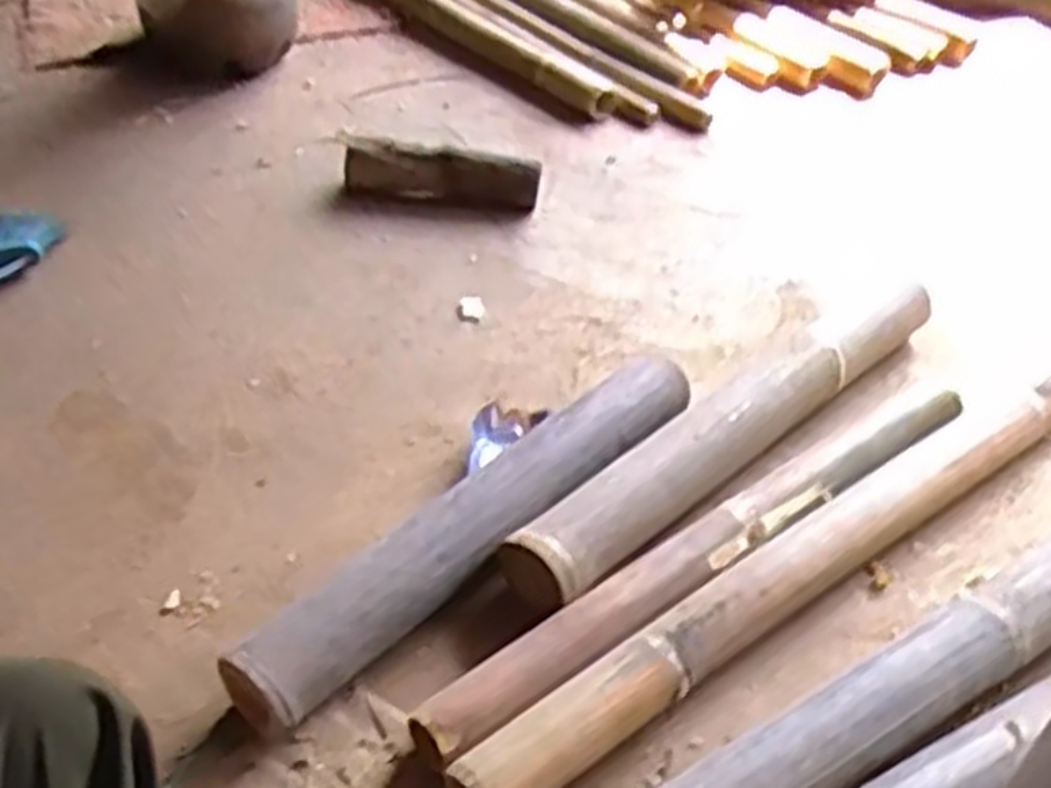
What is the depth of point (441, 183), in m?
1.367
